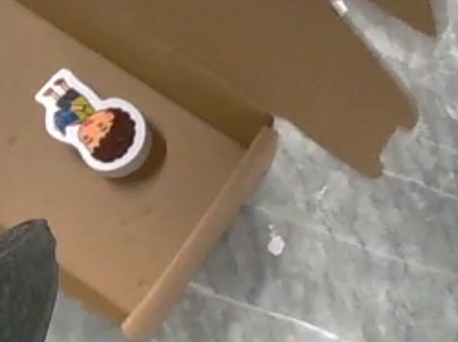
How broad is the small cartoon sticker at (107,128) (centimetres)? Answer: About 2.7 cm
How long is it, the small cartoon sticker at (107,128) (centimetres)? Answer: About 5.5 cm
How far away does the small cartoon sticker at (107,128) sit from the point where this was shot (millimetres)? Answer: About 294 mm
